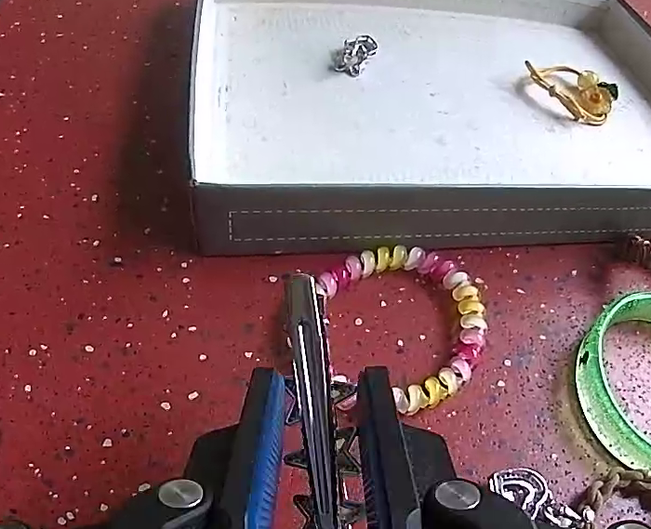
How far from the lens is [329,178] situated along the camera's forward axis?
0.788ft

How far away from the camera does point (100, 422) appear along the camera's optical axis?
0.167m

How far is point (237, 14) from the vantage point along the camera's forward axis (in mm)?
325

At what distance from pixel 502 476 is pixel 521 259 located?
96mm

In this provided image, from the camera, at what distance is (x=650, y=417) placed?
7.26 inches

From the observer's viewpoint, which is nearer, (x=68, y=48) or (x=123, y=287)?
(x=123, y=287)

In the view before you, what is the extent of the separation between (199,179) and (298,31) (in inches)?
6.58

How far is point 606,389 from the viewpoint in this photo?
17.4 cm

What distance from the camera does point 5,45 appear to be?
297 mm

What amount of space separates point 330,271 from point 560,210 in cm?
9.4

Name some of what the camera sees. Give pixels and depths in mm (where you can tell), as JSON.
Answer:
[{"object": "dark metal hair clip", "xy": [309, 392], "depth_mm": 127}, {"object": "tray", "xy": [481, 220], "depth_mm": 213}, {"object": "beaded bracelet", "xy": [440, 318]}, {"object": "yellow tie", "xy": [571, 89]}]

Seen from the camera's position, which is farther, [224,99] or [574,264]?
[224,99]

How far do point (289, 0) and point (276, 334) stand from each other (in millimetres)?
241

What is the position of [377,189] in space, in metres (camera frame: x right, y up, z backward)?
(0.017, 0.025, -0.192)

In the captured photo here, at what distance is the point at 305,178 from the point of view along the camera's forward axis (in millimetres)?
239

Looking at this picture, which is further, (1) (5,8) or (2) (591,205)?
(1) (5,8)

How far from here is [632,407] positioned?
18.7 centimetres

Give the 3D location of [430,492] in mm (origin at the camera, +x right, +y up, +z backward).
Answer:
(15, -34, -79)
